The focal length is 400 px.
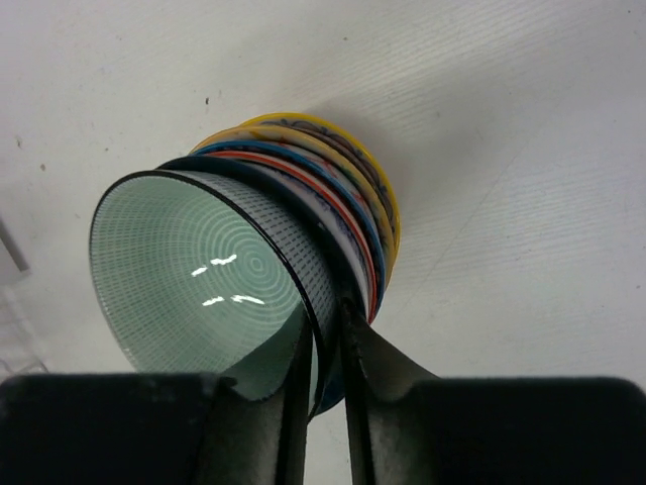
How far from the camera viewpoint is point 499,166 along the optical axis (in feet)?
0.766

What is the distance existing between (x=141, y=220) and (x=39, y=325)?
338 mm

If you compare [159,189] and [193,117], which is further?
[193,117]

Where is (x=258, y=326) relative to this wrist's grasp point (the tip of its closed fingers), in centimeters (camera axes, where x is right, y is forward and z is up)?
(-3.4, 4.6, -2.0)

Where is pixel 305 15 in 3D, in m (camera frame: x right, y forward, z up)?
(-0.015, 0.232, 0.137)

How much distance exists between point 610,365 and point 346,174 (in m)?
0.225

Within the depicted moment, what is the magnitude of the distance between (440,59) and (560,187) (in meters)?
0.101

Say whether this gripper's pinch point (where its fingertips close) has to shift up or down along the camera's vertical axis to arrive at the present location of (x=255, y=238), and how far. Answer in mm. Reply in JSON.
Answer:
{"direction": "up", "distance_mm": 22}

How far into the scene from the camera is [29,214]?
0.350 meters

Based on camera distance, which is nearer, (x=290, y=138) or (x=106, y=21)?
(x=290, y=138)

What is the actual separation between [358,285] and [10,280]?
1.334ft

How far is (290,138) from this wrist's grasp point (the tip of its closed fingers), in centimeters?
7.2

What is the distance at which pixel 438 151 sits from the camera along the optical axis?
0.240 metres

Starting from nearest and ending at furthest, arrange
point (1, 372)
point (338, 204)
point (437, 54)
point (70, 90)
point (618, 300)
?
point (338, 204), point (437, 54), point (618, 300), point (70, 90), point (1, 372)

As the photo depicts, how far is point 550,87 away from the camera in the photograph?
213 mm

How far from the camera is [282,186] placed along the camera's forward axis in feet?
0.450

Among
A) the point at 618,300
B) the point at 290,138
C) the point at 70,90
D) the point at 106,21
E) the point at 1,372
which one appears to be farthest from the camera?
the point at 1,372

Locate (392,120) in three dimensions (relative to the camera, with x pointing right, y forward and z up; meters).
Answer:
(0.037, 0.240, 0.078)

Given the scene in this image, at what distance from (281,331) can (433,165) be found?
17.1cm

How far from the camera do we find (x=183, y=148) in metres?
0.285

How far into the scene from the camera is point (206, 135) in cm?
27.6

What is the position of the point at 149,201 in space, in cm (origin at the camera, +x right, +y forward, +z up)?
(-7.3, 15.9, 1.9)

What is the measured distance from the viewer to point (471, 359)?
0.285 metres

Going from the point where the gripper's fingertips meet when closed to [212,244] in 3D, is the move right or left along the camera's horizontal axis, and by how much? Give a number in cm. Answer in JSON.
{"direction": "left", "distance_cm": 5.4}

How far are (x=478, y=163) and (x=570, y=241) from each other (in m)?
0.074

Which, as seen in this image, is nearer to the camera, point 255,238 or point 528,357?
point 255,238

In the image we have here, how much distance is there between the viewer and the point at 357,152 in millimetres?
191
